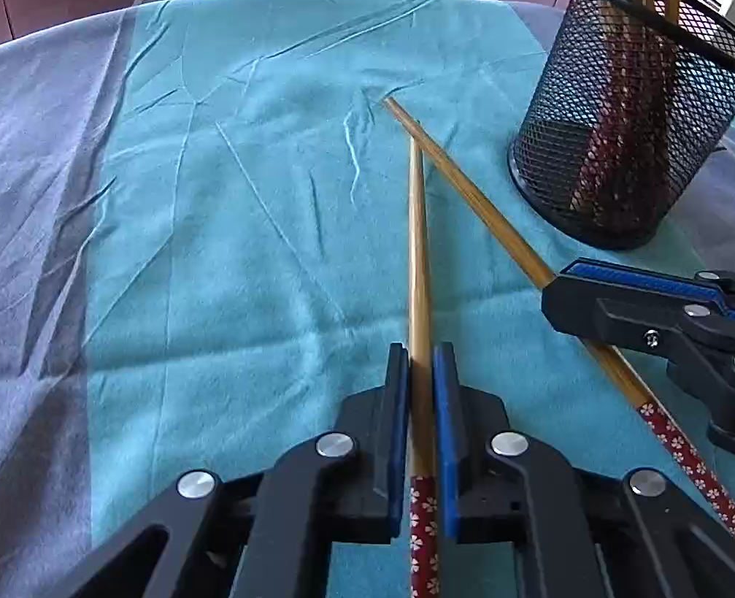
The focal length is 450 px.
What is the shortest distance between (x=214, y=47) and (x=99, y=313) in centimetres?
15.9

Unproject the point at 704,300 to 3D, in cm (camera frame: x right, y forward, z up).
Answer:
(9.3, 10.0, -0.3)

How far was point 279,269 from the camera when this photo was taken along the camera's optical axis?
14.5cm

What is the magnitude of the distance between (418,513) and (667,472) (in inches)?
3.38

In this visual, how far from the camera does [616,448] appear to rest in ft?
0.398

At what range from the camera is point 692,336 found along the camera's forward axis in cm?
8.4

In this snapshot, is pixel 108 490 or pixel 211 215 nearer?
pixel 108 490

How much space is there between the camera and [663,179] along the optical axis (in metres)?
0.136

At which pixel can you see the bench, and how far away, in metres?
(158, 181), 0.158 metres

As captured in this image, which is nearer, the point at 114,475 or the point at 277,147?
the point at 114,475

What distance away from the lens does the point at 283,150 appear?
0.174 meters

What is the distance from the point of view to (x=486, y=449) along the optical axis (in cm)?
7.9

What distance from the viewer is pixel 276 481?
0.073 metres

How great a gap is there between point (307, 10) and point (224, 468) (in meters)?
0.242

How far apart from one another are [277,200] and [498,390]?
0.101m

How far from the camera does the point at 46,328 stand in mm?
122

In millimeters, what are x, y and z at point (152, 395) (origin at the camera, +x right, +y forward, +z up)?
(-63, 119, -29)

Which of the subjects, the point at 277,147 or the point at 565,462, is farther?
the point at 277,147
